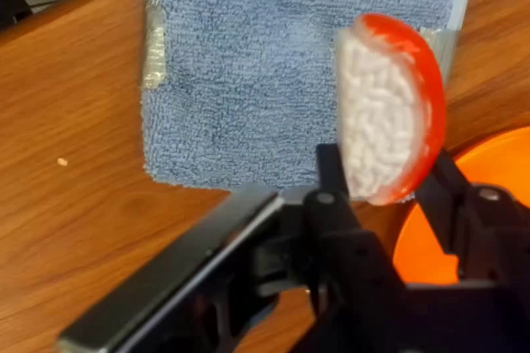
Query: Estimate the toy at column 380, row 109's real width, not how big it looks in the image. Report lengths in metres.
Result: 0.031 m
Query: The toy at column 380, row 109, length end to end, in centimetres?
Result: 5.6 cm
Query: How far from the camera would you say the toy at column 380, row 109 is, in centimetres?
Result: 14.0 cm
